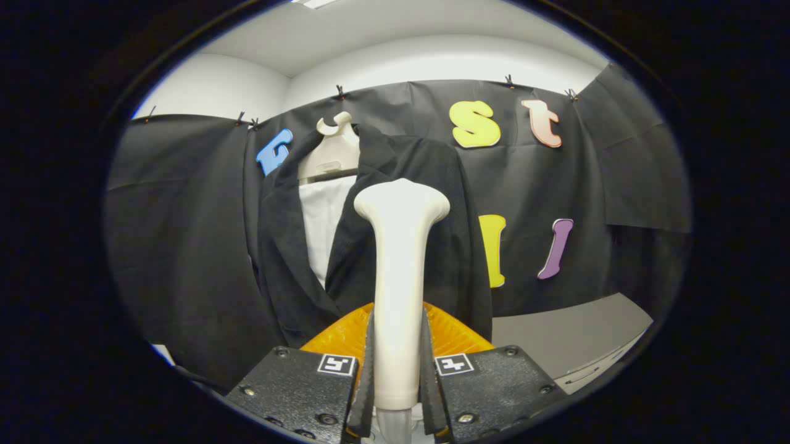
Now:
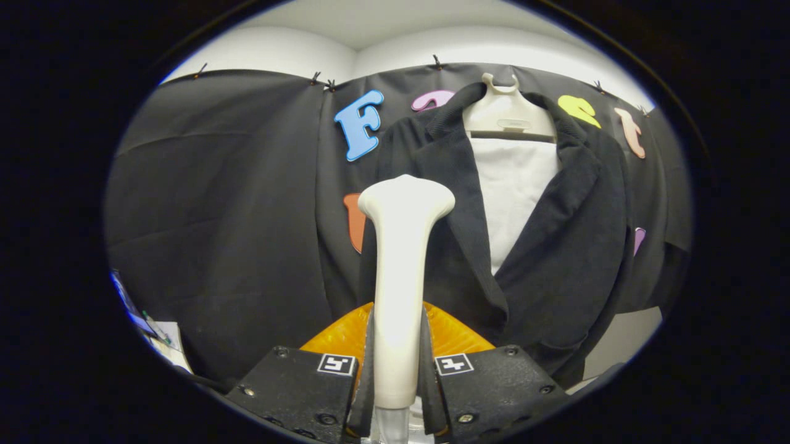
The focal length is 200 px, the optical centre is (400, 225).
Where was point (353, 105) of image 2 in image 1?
[270, 145]
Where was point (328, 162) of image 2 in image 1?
[253, 200]
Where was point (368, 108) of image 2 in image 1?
[280, 147]
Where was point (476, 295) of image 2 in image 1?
[315, 302]
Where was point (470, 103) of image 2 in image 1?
[307, 152]
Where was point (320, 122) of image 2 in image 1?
[245, 162]
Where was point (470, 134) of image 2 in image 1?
[306, 180]
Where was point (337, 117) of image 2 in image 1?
[258, 157]
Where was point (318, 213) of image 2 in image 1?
[250, 246]
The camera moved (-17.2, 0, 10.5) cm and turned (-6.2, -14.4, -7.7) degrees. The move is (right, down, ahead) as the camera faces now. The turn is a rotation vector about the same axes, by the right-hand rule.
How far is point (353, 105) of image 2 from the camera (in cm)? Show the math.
In image 1: (270, 145)
Lens distortion: too large to triangulate
Depth ~ 74.8 cm
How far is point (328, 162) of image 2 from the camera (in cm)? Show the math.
In image 1: (253, 200)
Lens distortion: too large to triangulate
Depth ~ 80.8 cm
